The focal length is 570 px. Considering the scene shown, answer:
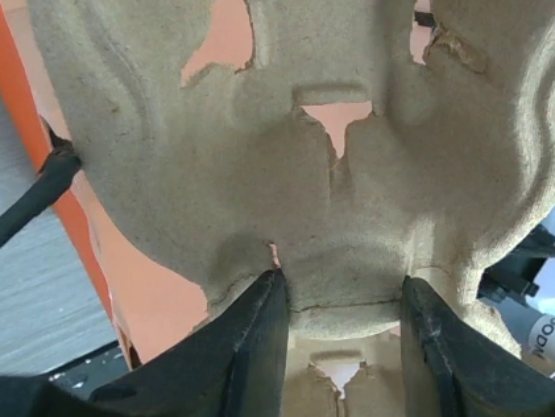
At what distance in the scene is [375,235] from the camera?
138mm

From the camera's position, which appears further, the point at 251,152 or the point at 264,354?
the point at 251,152

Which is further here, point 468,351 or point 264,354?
point 264,354

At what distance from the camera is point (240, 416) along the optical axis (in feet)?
0.290

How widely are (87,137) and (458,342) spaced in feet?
0.257

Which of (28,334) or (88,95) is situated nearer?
(88,95)

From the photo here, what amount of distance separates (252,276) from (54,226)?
1.056ft

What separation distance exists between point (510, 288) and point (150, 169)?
490mm

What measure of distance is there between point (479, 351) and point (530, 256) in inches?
19.13

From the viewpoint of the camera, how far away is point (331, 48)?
142mm

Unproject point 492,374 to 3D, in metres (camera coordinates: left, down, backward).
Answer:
(-0.030, 0.023, -0.076)

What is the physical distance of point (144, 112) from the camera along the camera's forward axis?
0.374ft

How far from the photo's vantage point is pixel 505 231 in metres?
0.126

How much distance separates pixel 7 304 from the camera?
16.81 inches

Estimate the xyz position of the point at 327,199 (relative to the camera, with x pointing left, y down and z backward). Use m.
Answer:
(-0.013, -0.002, -0.141)

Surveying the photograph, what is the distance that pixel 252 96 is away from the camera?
14.6 cm

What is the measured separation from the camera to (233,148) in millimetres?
145

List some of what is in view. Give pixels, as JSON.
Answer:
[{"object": "brown pulp cup carrier", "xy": [332, 115]}]
